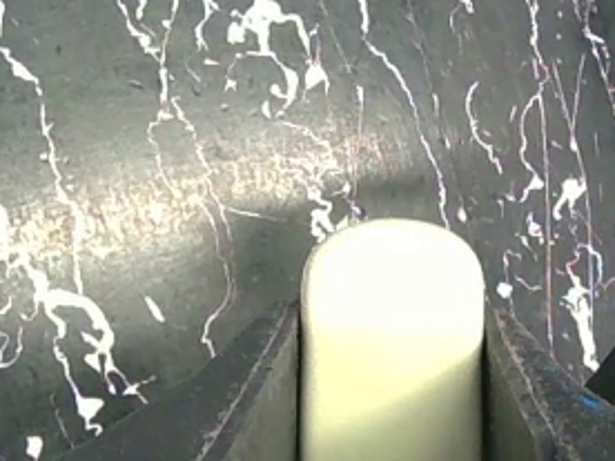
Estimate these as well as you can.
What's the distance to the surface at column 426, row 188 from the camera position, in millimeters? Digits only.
355
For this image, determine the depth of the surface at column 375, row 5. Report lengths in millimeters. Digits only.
355
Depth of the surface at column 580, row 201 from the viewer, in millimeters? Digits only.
378
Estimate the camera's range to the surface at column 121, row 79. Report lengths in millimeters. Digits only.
322
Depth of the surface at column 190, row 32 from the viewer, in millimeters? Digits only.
331
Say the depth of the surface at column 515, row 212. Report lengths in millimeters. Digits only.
367
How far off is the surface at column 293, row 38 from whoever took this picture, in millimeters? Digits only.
343
